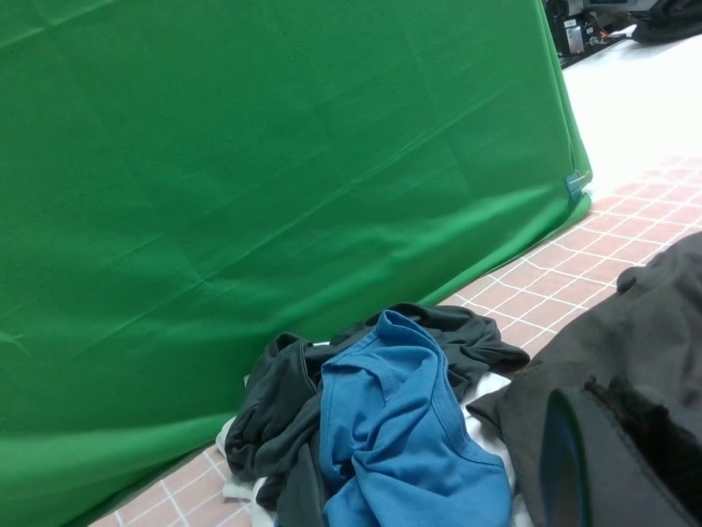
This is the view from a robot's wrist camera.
(1) The spot at (232, 345) or the spot at (300, 476), farther from camera? Answer in a sentence.
Solution: The spot at (232, 345) is the more distant one.
(2) From where this photo was taken, how far away is the spot at (137, 69)? A rough figure will do. Answer in a sentence.
Solution: The spot at (137, 69) sits about 60 centimetres away.
(3) Give the depth of the spot at (117, 274) relative to the camera. A rough figure will do. Tell me briefly.
Solution: Close to 62 centimetres.
(4) Straight-line distance, the spot at (273, 475) to the spot at (300, 476)? A rough figure will do. Tell me briefly.
Solution: Around 4 centimetres.
